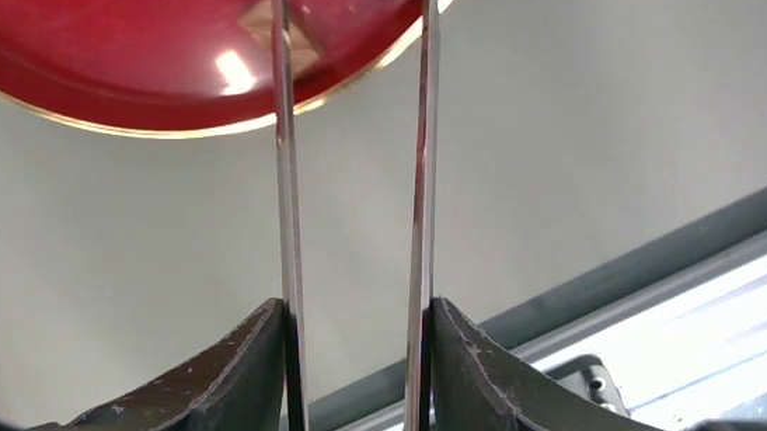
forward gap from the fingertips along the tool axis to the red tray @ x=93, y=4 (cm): 15
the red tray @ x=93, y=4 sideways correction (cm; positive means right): -12
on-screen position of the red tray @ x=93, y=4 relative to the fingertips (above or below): above
